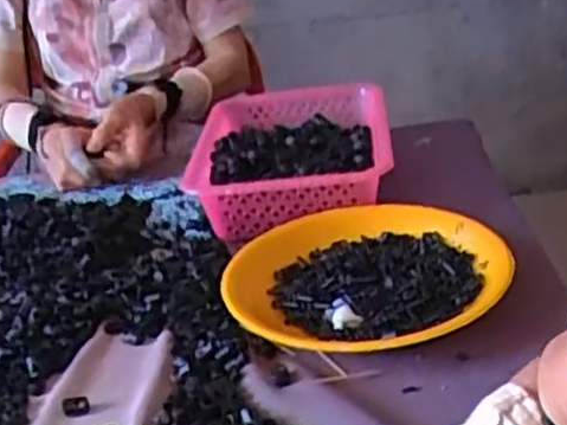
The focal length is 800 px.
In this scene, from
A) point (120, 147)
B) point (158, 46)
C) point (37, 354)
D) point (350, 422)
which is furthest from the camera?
point (158, 46)

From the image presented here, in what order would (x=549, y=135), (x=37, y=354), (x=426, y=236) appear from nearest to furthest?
(x=37, y=354), (x=426, y=236), (x=549, y=135)

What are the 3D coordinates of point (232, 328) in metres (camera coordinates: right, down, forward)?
(-0.042, 0.097, 0.667)

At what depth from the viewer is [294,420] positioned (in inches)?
22.43

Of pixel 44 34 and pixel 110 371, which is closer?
pixel 110 371

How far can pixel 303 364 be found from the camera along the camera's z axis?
62.1 cm

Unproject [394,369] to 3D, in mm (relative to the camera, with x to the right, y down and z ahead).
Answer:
(85, 121, 604)

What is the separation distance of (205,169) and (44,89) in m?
0.47

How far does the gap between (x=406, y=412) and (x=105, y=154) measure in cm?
60.3

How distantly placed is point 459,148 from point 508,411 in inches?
27.05

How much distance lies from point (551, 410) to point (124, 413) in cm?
37.2

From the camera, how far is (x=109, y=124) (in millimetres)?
1022

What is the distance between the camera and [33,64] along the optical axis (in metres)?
1.23

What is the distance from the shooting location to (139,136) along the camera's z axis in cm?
105.7

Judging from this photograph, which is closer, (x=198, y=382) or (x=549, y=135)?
(x=198, y=382)

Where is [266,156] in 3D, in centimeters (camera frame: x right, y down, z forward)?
(-1.8, -6.2, 89.9)

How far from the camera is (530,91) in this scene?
1772 mm

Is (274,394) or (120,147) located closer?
(274,394)

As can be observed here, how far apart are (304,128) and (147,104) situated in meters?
0.23

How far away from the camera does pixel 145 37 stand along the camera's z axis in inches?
46.81

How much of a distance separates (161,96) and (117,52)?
0.520 ft

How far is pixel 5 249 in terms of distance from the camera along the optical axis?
2.809 ft

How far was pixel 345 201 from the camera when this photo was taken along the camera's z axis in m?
0.81
